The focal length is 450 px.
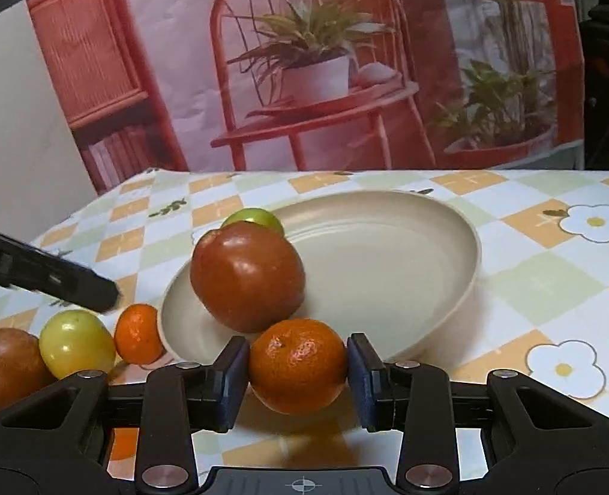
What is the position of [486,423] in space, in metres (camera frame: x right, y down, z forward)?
(0.038, 0.037, 0.084)

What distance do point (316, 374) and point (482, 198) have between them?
0.859ft

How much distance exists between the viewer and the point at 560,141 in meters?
1.038

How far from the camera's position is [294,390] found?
131mm

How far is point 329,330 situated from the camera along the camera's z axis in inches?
5.61

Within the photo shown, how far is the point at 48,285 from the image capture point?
0.193m

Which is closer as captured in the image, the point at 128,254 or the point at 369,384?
the point at 369,384

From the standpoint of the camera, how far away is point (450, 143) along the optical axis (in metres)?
0.994

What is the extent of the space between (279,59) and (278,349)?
32.26 inches

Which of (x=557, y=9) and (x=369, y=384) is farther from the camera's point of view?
(x=557, y=9)

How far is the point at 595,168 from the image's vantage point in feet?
3.655

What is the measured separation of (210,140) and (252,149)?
0.090 metres

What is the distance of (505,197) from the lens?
0.331 m

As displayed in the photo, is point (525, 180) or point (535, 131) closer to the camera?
point (525, 180)

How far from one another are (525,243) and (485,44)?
0.829m

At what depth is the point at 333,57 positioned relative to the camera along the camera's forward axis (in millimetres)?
862

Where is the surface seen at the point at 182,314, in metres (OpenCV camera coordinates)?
(-0.077, 0.042, 0.276)

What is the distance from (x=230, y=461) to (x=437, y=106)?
3.055 ft

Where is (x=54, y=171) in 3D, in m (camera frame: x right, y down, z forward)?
(-0.712, -0.214, 1.128)

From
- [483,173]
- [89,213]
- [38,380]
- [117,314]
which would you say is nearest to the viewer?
[38,380]

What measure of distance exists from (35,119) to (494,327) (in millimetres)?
1259

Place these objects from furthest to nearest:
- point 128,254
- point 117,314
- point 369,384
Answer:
point 128,254, point 117,314, point 369,384

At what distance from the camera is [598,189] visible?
0.301m
